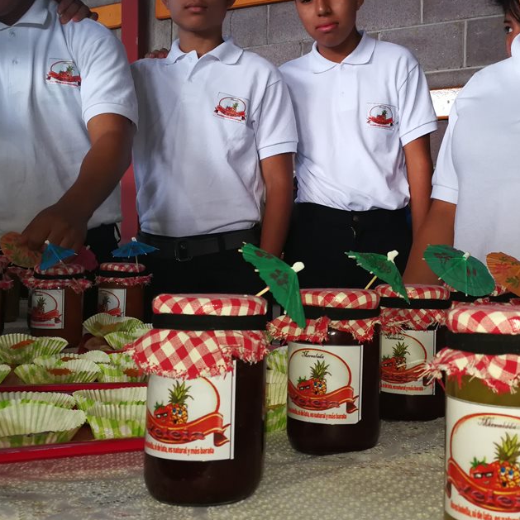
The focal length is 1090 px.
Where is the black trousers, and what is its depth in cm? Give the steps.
Position in the image: (341, 238)
Endpoints: (283, 251), (409, 232)
Span in the image = √((409 − 283)² + (251 − 232)²) = 127 px
Real span ≈ 25.2 cm
Depth = focal length × real span / span in the image = 1090 × 25.2 / 127 = 216.3 cm
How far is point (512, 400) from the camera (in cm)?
69.5
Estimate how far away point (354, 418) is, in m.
0.91
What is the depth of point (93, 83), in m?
1.81
